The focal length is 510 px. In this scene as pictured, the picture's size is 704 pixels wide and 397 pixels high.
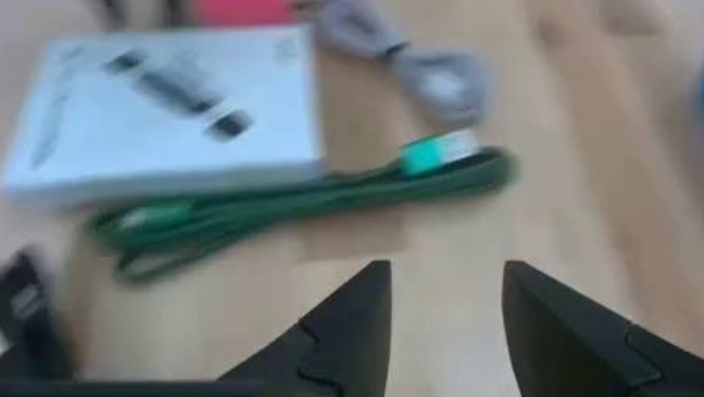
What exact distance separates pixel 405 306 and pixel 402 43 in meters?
0.127

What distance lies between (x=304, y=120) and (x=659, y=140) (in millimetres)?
174

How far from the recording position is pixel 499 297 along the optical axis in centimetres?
20.1

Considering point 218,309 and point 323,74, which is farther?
point 323,74

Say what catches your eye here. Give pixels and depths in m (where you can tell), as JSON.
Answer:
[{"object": "green cable", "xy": [303, 196]}, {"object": "box", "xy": [165, 118], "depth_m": 0.215}]

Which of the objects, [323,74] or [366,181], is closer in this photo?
[366,181]

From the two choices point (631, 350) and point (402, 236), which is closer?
point (631, 350)

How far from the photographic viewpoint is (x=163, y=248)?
208 mm

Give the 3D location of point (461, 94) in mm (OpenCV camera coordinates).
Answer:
(49, -46, 220)

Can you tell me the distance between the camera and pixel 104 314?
0.197 meters

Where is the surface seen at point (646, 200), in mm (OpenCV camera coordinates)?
(137, 1, 223)

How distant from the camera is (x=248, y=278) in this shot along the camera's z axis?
0.669 feet

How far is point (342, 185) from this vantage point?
21.3 centimetres

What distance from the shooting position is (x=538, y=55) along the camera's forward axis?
26.2 centimetres

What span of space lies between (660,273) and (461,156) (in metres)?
0.100

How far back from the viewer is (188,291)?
0.201 metres

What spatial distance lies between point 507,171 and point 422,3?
0.115 metres

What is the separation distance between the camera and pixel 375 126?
9.40 inches
